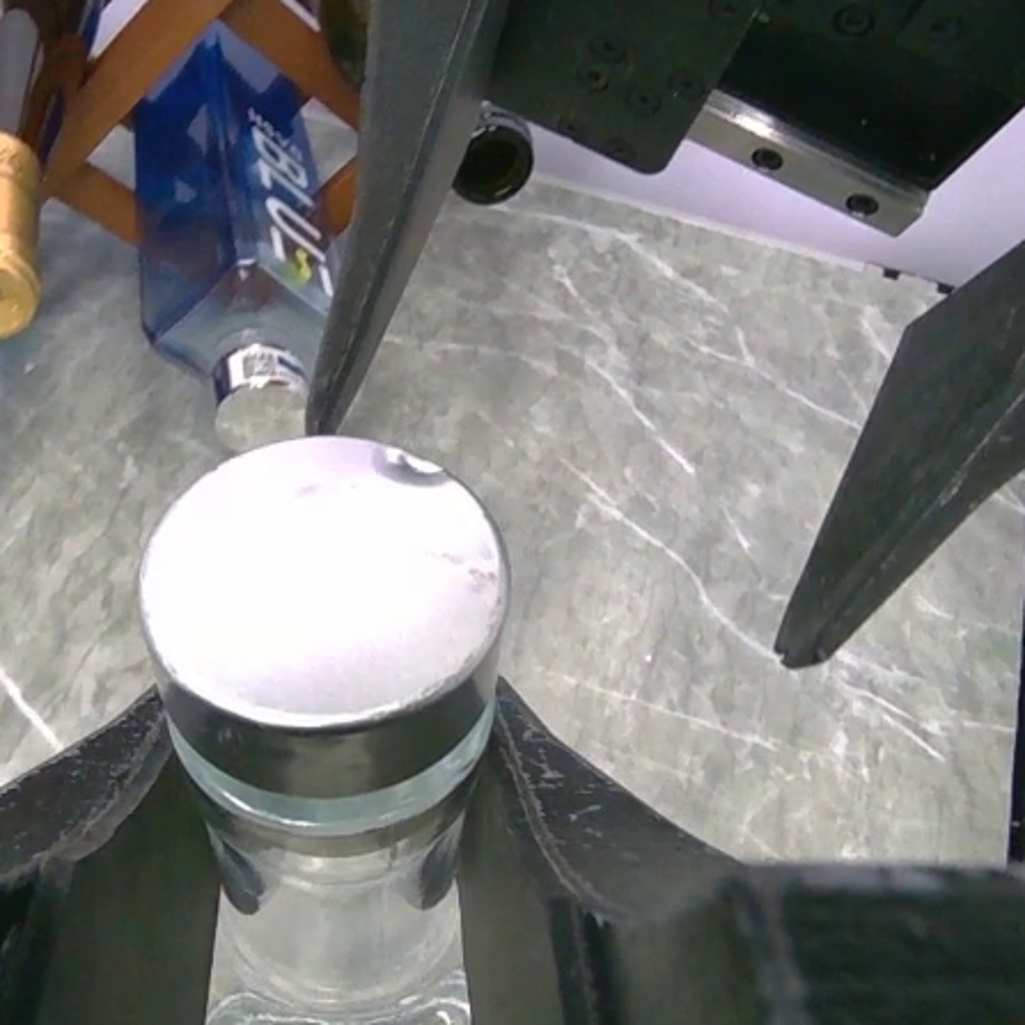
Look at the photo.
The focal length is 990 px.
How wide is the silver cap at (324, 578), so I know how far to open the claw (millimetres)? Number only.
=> 31
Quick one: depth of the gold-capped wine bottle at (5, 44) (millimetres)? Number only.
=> 331
